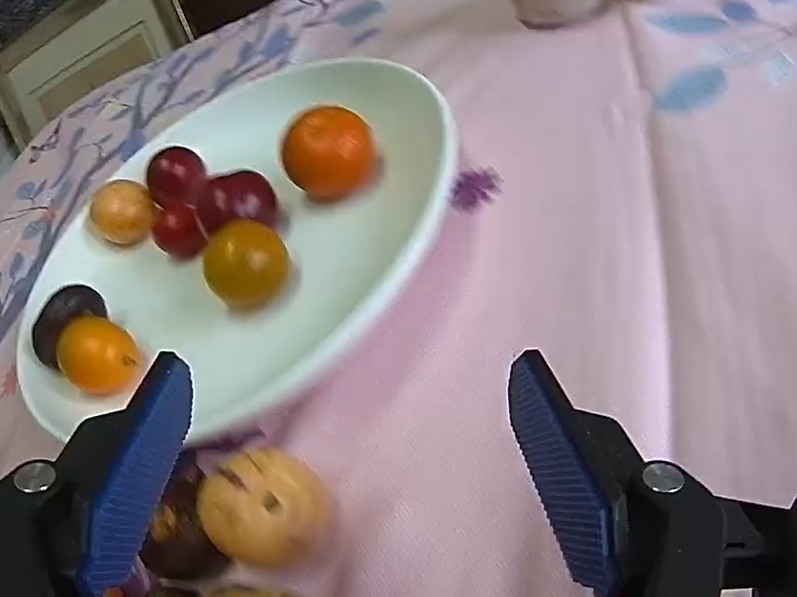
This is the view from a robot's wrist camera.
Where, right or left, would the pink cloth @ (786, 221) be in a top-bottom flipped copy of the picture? Right
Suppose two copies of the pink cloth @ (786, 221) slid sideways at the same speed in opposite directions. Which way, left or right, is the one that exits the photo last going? Left
